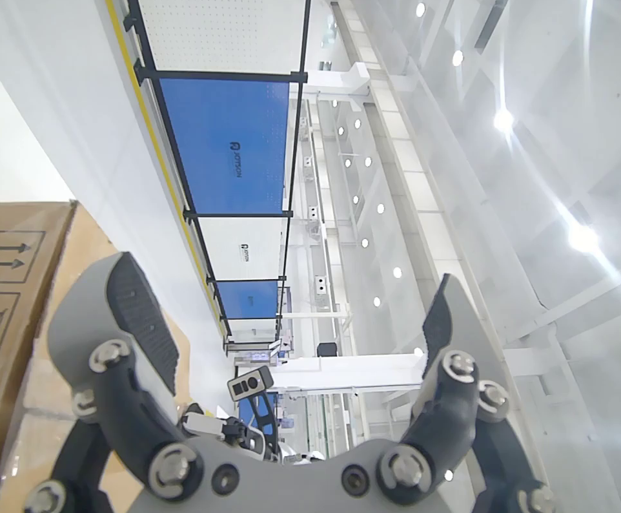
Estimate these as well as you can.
Along the viewing direction, how far away is pixel (x=15, y=53), in metres?
1.01 m
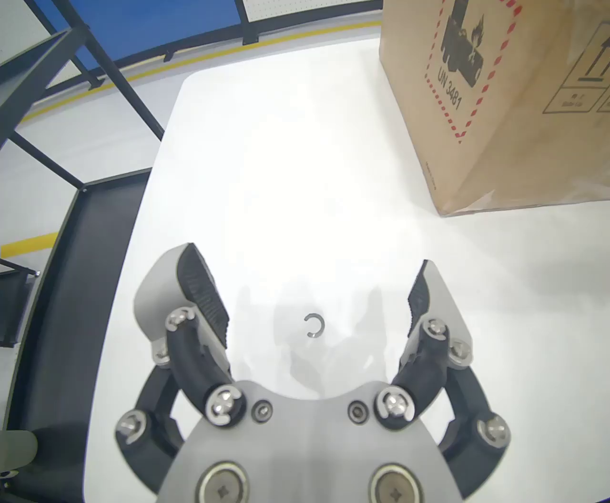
Along the viewing direction, how far away is pixel (x=206, y=81), in metres?
0.37 m
